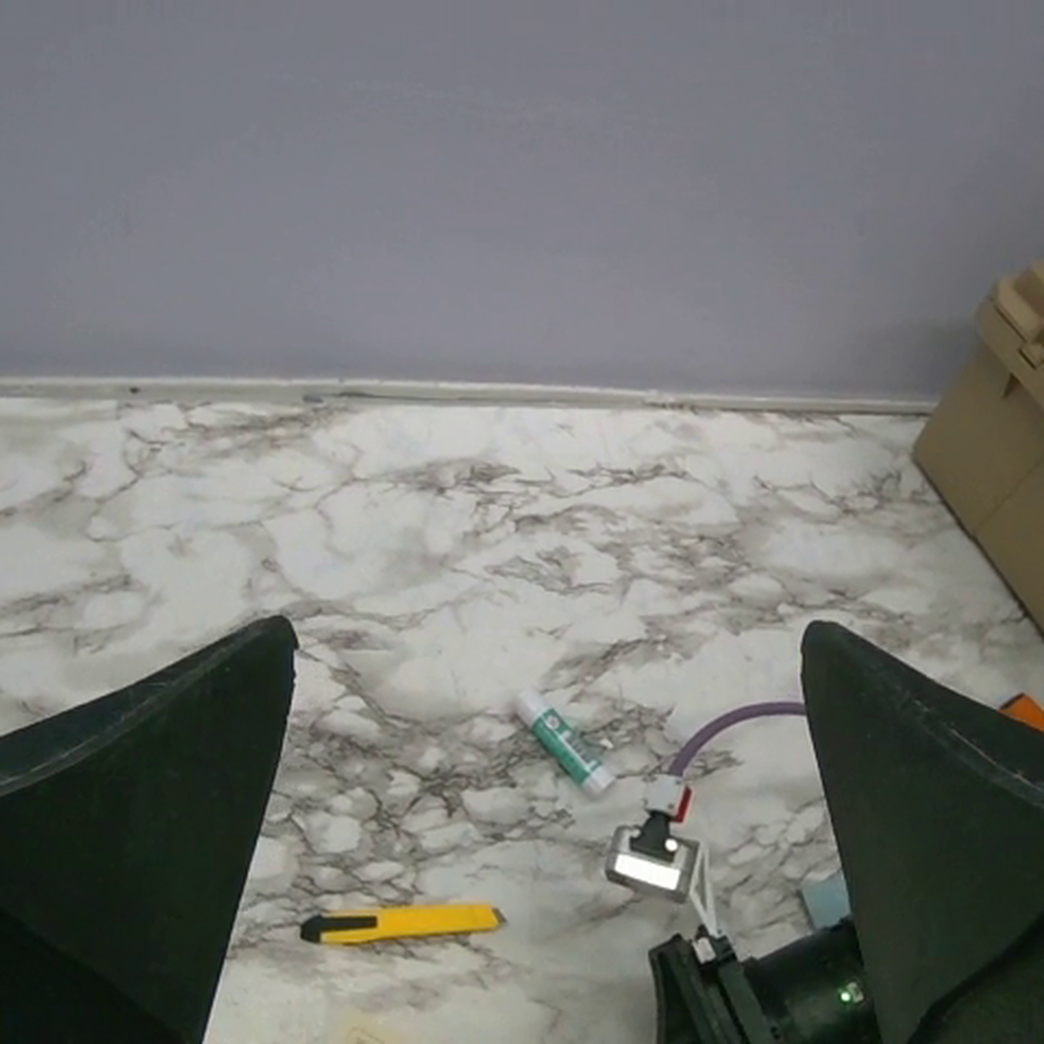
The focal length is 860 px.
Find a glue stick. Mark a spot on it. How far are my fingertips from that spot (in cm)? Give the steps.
Where the fingertips would meet: pixel (547, 640), depth ~ 14.9 cm
Glue stick: pixel (542, 718), depth ~ 54.2 cm
Forward = object depth - fingertip depth = 54.2 - 14.9 = 39.3 cm
Right of the fingertips ~ -2.1 cm
Down from the fingertips ~ 9.9 cm
Distance = sqrt(forward**2 + right**2 + down**2) = sqrt(39.3**2 + (-2.1)**2 + 9.9**2) = 40.6 cm
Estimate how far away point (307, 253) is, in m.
0.614
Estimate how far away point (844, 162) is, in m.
0.639
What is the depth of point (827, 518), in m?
0.729
